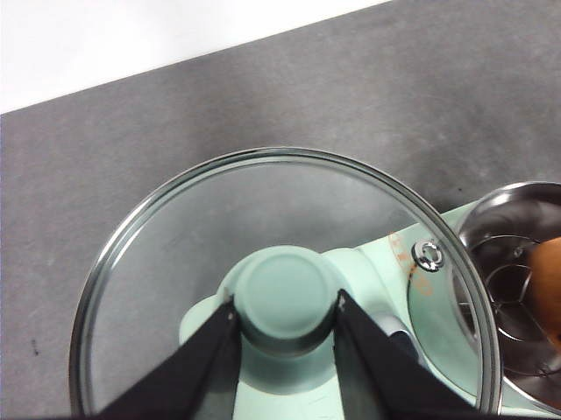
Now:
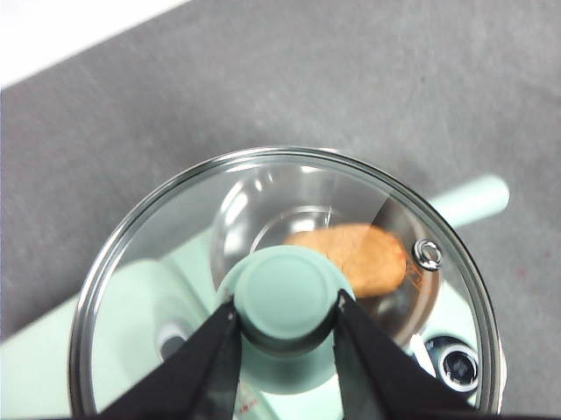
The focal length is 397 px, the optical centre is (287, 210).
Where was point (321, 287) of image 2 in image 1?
moved
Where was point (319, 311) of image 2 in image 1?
moved
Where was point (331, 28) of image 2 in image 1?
[524, 58]
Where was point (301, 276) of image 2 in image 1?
moved
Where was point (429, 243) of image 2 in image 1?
moved
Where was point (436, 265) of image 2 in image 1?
moved
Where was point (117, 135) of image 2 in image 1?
[304, 121]
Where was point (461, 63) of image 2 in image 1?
out of view
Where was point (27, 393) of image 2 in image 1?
hidden
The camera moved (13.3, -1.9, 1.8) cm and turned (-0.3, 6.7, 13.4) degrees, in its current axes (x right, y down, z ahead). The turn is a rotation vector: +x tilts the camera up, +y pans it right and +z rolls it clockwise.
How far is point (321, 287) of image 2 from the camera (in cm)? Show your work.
In image 1: it moved, so can't triangulate
Depth ≈ 11.3 cm
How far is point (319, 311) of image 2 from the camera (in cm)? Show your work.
In image 1: it moved, so can't triangulate
Depth ≈ 10.9 cm
